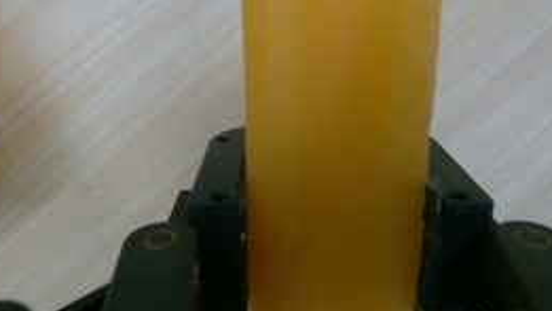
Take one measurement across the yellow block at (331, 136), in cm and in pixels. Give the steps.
Physical size ≈ 2.9 cm
Opposite edges: (248, 136), (428, 136)
Size in pixels = 428 − 248 = 180 px
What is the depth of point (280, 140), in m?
0.07
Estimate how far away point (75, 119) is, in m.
0.19
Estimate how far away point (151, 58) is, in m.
0.19
